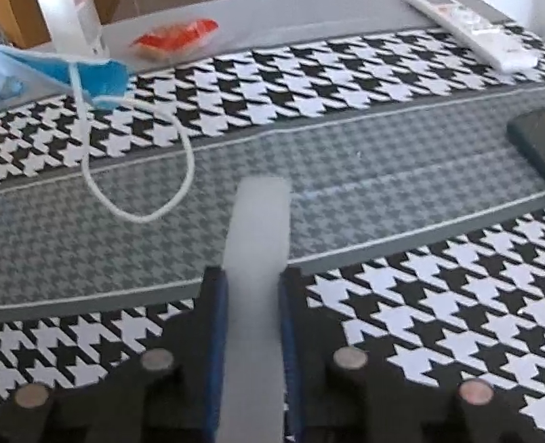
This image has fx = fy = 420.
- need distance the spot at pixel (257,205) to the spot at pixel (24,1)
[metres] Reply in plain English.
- In the real scene, the spot at pixel (257,205) and the spot at pixel (24,1) are separated by 1.588 m, point to point.
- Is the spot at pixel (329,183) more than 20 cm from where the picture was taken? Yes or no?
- yes
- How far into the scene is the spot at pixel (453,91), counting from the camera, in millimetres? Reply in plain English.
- The camera sees the spot at pixel (453,91) at a depth of 298 mm.
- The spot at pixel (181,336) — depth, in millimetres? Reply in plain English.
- From the viewpoint of this photo, the spot at pixel (181,336) is 86 mm away.
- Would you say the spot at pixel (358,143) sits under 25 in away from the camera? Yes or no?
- yes
